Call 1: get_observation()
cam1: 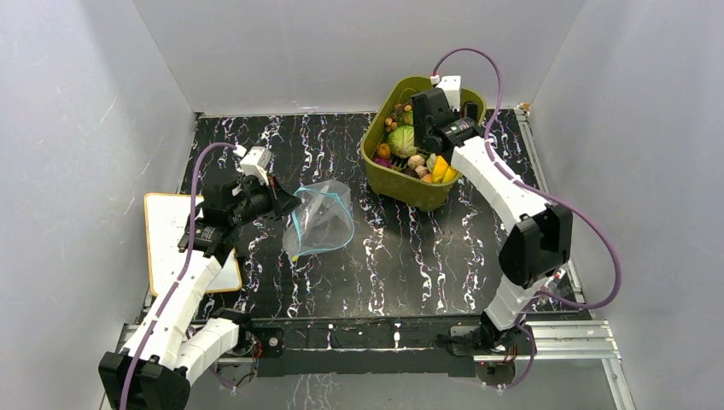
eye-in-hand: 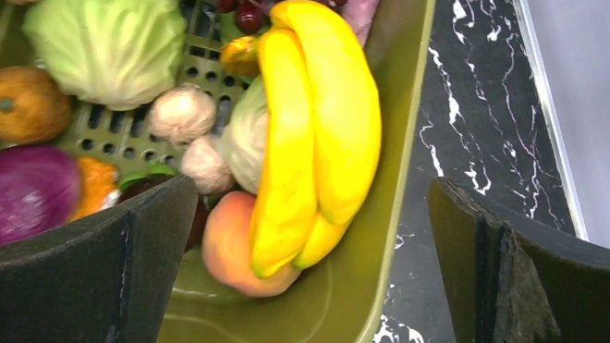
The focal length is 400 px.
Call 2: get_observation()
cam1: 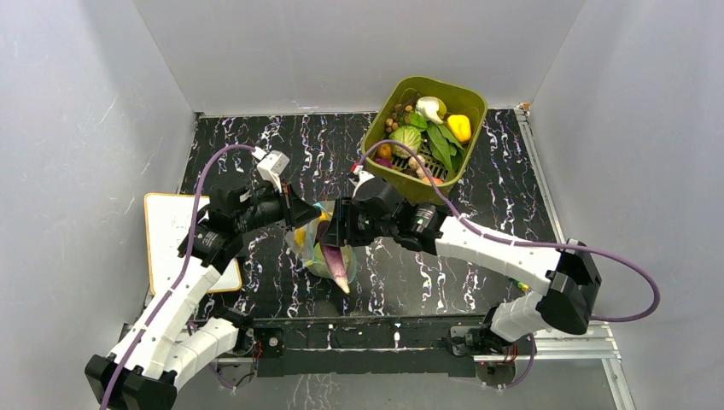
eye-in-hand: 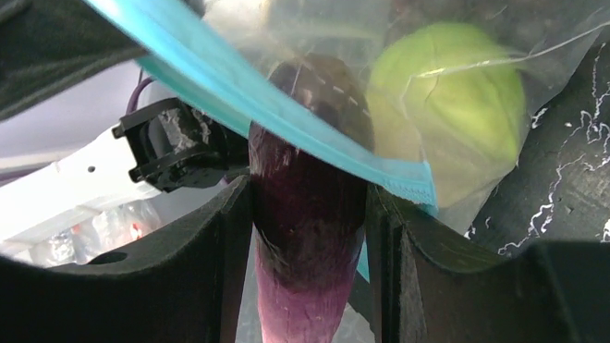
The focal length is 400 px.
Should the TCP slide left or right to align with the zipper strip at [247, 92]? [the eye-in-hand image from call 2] left
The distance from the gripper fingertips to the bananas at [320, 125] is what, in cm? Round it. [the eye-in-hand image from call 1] 7 centimeters
